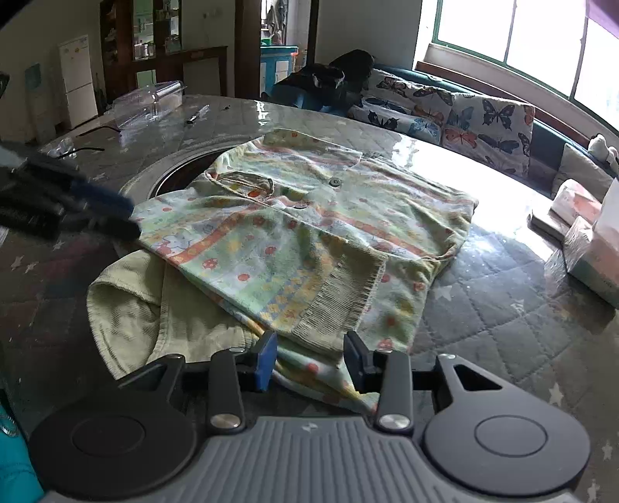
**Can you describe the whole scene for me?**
A patterned, pale green garment lies partly folded on a shiny table with a quilted, star-patterned cover, with black gripper fingers in front of it and another dark gripper at the left. Behind the table is a seat with butterfly-print cushions beneath a bright window. A doorway and some furniture are visible further back in the room.

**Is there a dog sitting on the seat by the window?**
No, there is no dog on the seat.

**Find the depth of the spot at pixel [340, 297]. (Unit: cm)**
20.7

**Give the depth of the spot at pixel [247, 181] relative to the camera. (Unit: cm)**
33.1

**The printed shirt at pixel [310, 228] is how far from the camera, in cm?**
25.0

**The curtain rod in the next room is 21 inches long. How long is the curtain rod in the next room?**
21 inches

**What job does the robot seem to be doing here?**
It seems to be folding or handling a piece of clothing on a table.

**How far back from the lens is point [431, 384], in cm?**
8.2

